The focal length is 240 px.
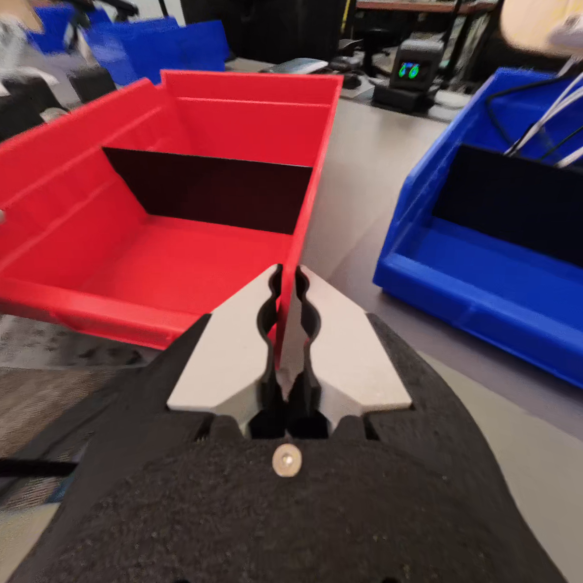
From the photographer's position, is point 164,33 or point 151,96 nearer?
point 151,96

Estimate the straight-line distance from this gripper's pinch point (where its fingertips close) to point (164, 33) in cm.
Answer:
77.4

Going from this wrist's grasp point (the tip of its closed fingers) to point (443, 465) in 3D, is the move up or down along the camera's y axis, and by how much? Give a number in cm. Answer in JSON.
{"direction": "down", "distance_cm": 5.2}

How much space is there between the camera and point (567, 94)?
25.4 centimetres

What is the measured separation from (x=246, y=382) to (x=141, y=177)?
256 mm

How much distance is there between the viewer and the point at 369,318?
9.3 cm

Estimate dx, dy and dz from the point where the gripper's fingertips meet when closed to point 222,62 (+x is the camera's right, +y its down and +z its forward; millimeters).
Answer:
(-197, -638, 547)

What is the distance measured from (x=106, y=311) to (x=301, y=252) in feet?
0.554

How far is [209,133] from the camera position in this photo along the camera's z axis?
0.319 meters

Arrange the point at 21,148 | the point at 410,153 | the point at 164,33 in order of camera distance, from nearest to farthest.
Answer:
1. the point at 21,148
2. the point at 410,153
3. the point at 164,33

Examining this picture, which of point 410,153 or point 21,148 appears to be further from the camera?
point 410,153

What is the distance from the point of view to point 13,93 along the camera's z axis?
0.424 m

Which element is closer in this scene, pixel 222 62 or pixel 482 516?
pixel 482 516

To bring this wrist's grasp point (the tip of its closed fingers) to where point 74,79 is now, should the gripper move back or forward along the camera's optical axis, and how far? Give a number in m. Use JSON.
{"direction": "forward", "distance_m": 0.352}

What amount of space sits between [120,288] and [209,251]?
85mm

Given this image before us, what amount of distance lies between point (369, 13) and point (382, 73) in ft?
2.402

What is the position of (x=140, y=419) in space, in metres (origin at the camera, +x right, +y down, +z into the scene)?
(-0.037, 0.032, 0.060)

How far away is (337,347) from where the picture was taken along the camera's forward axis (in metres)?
0.080

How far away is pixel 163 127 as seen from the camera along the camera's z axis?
0.289 metres

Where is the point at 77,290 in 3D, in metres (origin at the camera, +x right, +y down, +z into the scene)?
(-0.192, -0.001, 0.219)

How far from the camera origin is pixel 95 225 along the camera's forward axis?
0.227m

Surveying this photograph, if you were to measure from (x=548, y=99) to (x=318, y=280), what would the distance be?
0.362 metres

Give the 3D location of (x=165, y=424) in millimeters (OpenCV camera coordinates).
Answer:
(-31, 32, 59)

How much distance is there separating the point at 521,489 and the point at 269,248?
24.2 cm

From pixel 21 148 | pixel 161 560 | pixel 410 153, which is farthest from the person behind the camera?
pixel 410 153

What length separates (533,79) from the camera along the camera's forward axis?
0.259 meters

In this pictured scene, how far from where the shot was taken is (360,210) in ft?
0.957
